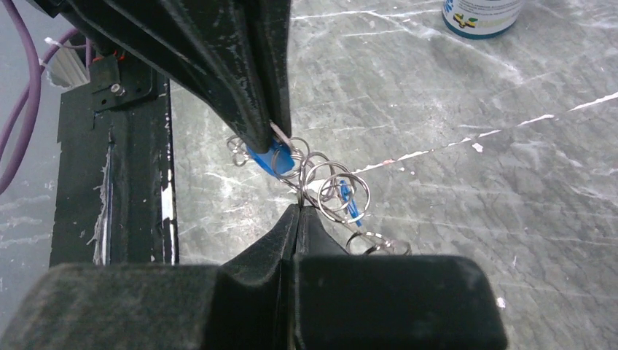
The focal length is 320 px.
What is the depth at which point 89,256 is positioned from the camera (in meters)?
0.27

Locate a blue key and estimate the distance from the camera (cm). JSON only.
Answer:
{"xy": [267, 157], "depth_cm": 13.4}

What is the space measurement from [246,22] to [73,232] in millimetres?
295

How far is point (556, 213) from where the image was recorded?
8.53 inches

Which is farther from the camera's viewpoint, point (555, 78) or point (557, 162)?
point (555, 78)

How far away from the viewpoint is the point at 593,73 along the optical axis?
248 mm

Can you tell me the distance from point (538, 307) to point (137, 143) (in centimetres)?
35.4

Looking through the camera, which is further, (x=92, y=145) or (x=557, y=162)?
(x=92, y=145)

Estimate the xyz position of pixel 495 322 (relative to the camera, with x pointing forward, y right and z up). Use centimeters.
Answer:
(3.0, 1.8, -1.4)

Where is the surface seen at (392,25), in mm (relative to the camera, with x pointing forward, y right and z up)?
(303, 75, 143)

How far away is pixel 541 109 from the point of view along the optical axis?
0.24m

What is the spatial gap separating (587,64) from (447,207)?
0.547 feet

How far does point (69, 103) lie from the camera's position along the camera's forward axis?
343 mm

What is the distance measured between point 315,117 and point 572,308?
0.23m

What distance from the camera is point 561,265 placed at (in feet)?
0.67

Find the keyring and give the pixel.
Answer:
(315,177)

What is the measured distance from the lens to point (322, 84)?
11.54 inches

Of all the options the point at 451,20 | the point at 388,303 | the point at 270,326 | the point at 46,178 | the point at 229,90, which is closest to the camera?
the point at 388,303

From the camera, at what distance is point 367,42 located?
0.30 metres
